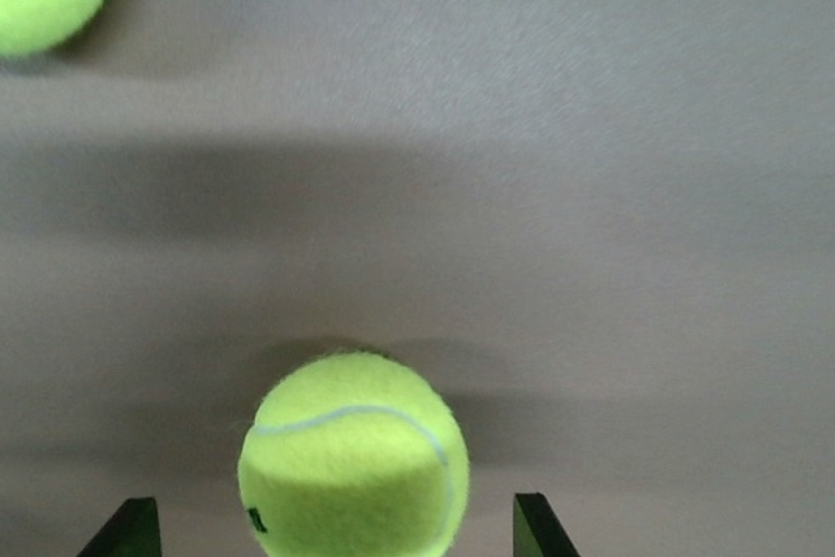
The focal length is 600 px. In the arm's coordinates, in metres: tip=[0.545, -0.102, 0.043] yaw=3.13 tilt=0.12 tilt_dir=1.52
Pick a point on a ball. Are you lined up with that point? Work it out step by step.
Ball: at (356, 473)
Going straight down, the gripper lands at: (337, 509)
Offset right in the picture ≈ 0.006 m
Offset up in the picture ≈ 0.016 m
Picture right, in the arm's axes = (cos(yaw), sin(yaw)) = (cos(3.13), sin(3.13)) = (-1.000, 0.012)
Picture up, in the arm's axes = (-sin(yaw), cos(yaw)) = (-0.012, -1.000)
Move = offset right × picture right + offset up × picture up = 0.006 × (-1.000, 0.012) + 0.016 × (-0.012, -1.000) = (-0.006, -0.016) m
Target = tip + move = (0.545, -0.102) + (-0.006, -0.016) = (0.539, -0.118) m
Distance to move = √((-0.006)² + (-0.016)²) = 0.017 m
Lined up (within 0.02 m)? 0.017 < 0.02, so yes
